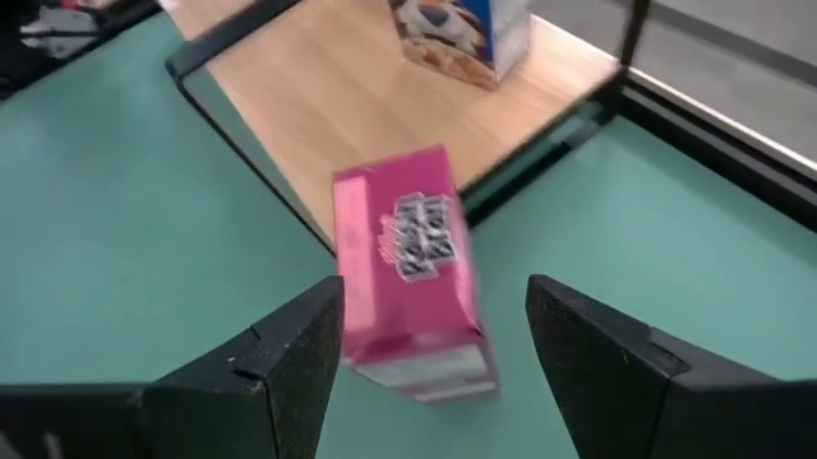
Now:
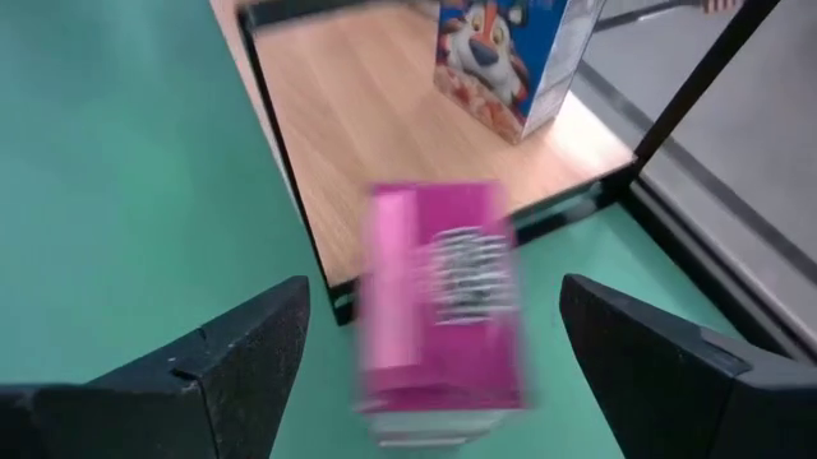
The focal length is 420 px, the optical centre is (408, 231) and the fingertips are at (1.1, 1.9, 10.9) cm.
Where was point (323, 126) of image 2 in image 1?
[312, 128]
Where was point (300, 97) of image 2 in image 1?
[288, 107]
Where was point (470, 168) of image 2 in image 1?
[455, 125]
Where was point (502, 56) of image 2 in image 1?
[450, 12]
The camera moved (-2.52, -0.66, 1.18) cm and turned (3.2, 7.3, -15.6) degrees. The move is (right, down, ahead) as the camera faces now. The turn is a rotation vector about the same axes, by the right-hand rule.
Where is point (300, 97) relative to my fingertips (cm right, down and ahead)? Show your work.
Same point in image 1: (288, 107)
Lens distortion: small
Without the rotation = (288, 107) rotated by (-3.2, -7.3, 15.6) degrees = (267, 92)
Parallax in x = 267 - 300 = -33 px
Pixels from centre = 267 - 408 = -141 px
Depth = (focal length * move right - pixels from centre * move ahead) / parallax = (420 * (-2.52) - (-141) * 1.18) / (-33) = (-1058.4 - (-166.38)) / (-33) = -892.02 / (-33) = 27.0 cm
Right of the camera = (x - centre x) * depth / focal length = (300 - 408) * 27.0 / 420 = -6.9 cm
Down from the camera = (y - centre y) * depth / focal length = (97 - 231) * 27.0 / 420 = -8.6 cm
Offset = (right, down, depth) - fingertips = (-6.9, -8.6, 27.0) - (1.1, 1.9, 10.9) = (-8.0, -10.5, 16.1) cm
Between the fingers? no
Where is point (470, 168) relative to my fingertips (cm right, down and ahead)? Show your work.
Same point in image 1: (455, 125)
Lens distortion: small
Without the rotation = (455, 125) rotated by (-3.2, -7.3, 15.6) degrees = (425, 159)
Parallax in x = 425 - 470 = -45 px
Pixels from centre = 425 - 408 = 17 px
Depth = (focal length * move right - pixels from centre * move ahead) / parallax = (420 * (-2.52) - 17 * 1.18) / (-45) = (-1058.4 - 20.06) / (-45) = -1078.46 / (-45) = 24.0 cm
Right of the camera = (x - centre x) * depth / focal length = (470 - 408) * 24.0 / 420 = 3.5 cm
Down from the camera = (y - centre y) * depth / focal length = (168 - 231) * 24.0 / 420 = -3.6 cm
Offset = (right, down, depth) - fingertips = (3.5, -3.6, 24.0) - (1.1, 1.9, 10.9) = (2.4, -5.5, 13.1) cm
Between the fingers? no
